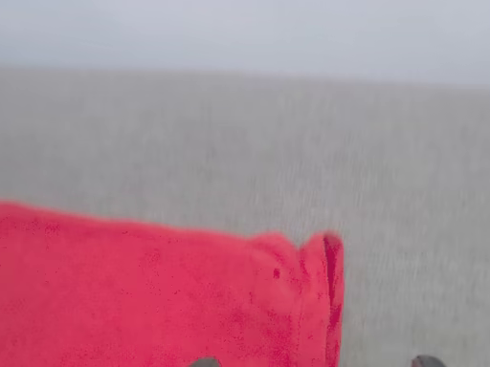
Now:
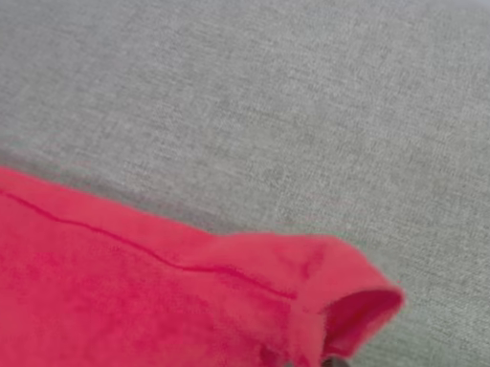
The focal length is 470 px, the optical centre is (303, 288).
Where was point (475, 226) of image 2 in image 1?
[384, 189]
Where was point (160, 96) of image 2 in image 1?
[169, 154]
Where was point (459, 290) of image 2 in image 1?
[382, 224]
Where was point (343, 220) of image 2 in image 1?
[298, 199]
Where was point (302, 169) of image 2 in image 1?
[267, 177]
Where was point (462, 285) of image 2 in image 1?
[383, 221]
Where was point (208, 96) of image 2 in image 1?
[200, 150]
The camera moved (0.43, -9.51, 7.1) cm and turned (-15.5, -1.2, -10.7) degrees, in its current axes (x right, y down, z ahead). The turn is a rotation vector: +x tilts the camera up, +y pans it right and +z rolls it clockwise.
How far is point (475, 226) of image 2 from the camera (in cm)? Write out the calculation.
In image 1: (384, 189)
Lens distortion: small
Corrected for the turn = (384, 189) rotated by (15.5, 1.2, 10.7) degrees = (434, 65)
Shift in y = 65 - 226 = -161 px
Pixels from centre = 65 - 288 = -223 px
Depth = (focal length * move down - pixels from centre * move ahead) / shift = (470 * (-9.51) - (-223) * 7.1) / (-161) = (-4469.7 - (-1583.3)) / (-161) = -2886.4 / (-161) = 17.9 cm
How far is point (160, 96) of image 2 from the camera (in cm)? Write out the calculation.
In image 1: (169, 154)
Lens distortion: small
Corrected for the turn = (169, 154) rotated by (15.5, 1.2, 10.7) degrees = (206, -23)
Shift in y = -23 - 96 = -119 px
Pixels from centre = -23 - 288 = -311 px
Depth = (focal length * move down - pixels from centre * move ahead) / shift = (470 * (-9.51) - (-311) * 7.1) / (-119) = (-4469.7 - (-2208.1)) / (-119) = -2261.6 / (-119) = 19.0 cm
